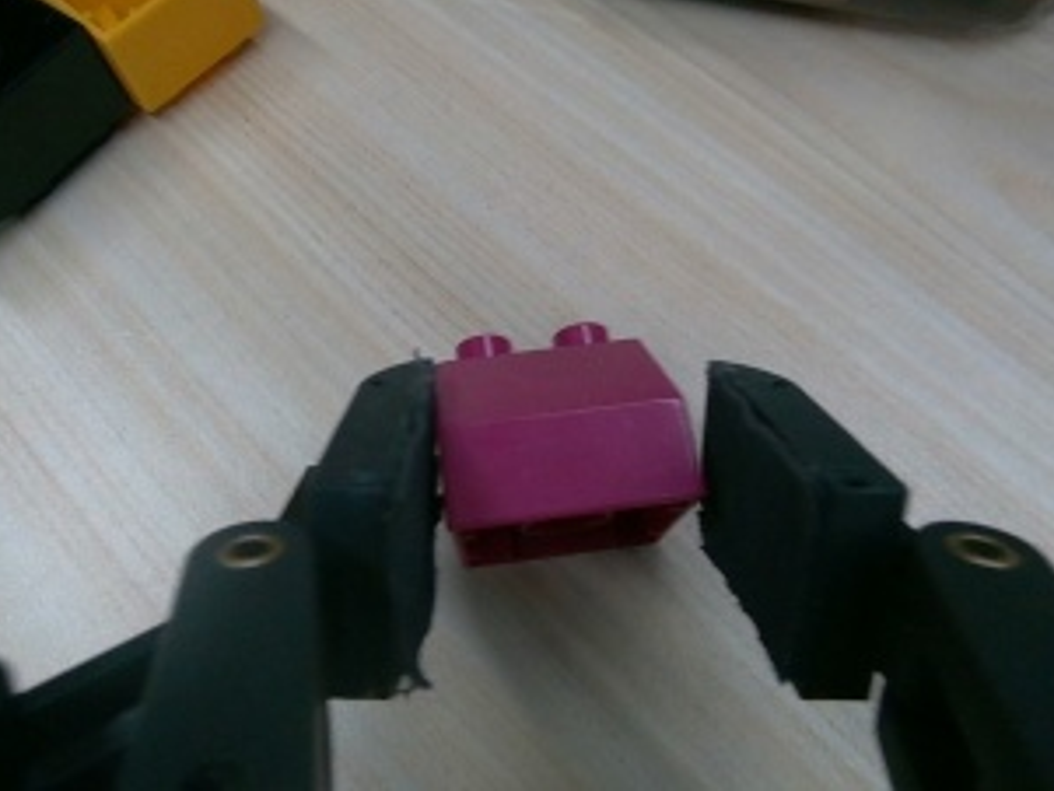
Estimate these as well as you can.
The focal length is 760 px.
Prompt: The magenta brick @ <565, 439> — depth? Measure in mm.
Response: 85 millimeters

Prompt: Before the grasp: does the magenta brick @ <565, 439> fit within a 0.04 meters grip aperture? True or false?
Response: true

